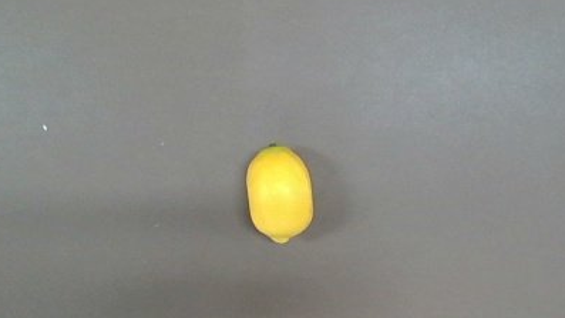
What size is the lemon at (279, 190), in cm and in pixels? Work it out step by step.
Real size ≈ 9.2 cm
Edge pixels: (275, 144), (285, 242)
Size in pixels = √((285 - 275)² + (242 - 144)²) = 99 px
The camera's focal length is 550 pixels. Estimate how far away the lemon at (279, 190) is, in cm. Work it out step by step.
Depth = focal length · real size / size in pixels = 550 · 9.2 / 99 = 51.1 cm
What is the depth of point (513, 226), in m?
0.560
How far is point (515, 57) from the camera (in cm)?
53.3
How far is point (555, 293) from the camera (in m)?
0.571
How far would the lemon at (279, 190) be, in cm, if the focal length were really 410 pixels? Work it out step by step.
Depth = focal length · real size / size in pixels = 410 · 9.2 / 99 = 38.1 cm
